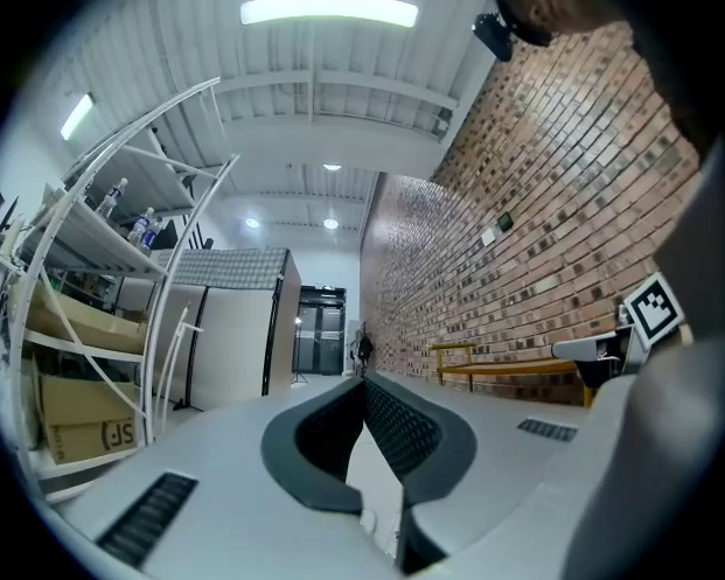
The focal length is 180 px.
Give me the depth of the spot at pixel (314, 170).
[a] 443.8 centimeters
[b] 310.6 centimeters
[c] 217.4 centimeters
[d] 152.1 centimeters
[a] 443.8 centimeters
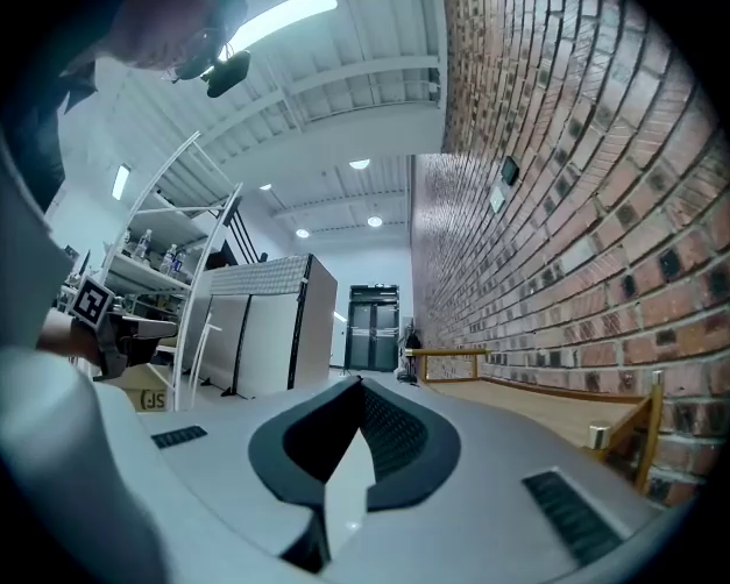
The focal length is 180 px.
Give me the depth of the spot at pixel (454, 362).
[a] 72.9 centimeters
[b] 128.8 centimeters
[b] 128.8 centimeters
